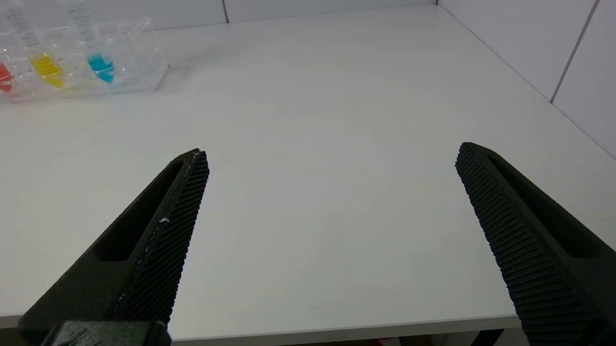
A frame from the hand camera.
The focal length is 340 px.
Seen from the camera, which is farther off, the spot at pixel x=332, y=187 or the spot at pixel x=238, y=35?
spot at pixel x=238, y=35
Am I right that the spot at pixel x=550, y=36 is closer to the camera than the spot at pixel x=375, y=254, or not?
No.
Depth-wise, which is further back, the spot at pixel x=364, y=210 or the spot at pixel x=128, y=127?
spot at pixel x=128, y=127
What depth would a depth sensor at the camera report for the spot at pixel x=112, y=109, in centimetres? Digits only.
46.0
